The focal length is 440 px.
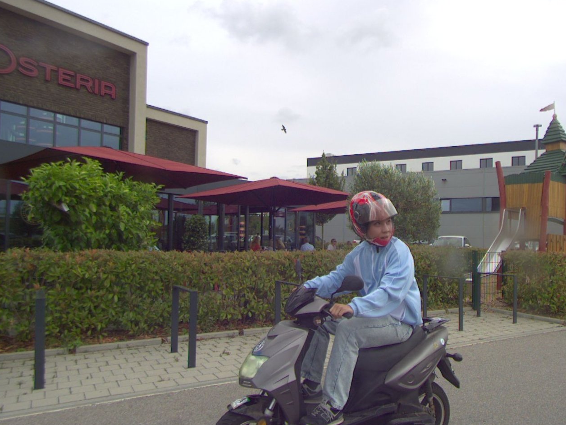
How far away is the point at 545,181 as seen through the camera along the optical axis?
1239 centimetres

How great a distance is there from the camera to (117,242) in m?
6.82

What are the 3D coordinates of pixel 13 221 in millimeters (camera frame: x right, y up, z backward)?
(-12366, -429, -20907)

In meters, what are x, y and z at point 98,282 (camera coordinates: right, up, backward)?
(-2.36, -0.86, -5.77)

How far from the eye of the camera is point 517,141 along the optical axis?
59995 mm

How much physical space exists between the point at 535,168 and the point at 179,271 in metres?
11.0

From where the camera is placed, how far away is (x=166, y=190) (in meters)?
16.3

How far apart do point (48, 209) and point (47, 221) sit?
22 cm

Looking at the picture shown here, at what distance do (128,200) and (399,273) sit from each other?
5.48m

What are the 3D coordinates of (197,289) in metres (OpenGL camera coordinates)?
(-1.24, -1.08, -6.45)

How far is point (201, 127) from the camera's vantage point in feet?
74.0

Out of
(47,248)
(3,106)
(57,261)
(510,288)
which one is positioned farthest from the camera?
(3,106)

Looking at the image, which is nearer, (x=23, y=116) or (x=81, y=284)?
(x=81, y=284)

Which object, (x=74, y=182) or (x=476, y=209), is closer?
(x=74, y=182)

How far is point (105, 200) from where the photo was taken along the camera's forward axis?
6830mm

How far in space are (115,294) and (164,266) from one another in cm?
73

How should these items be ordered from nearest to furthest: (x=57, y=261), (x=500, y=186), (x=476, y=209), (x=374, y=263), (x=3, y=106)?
(x=374, y=263)
(x=57, y=261)
(x=500, y=186)
(x=3, y=106)
(x=476, y=209)

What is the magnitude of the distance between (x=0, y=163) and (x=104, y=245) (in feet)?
17.0

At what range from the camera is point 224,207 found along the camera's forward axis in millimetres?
21496

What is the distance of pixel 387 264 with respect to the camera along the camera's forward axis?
294 cm

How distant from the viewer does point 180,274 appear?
20.4 feet

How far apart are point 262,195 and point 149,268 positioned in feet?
35.2

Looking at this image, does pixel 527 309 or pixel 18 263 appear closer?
pixel 18 263
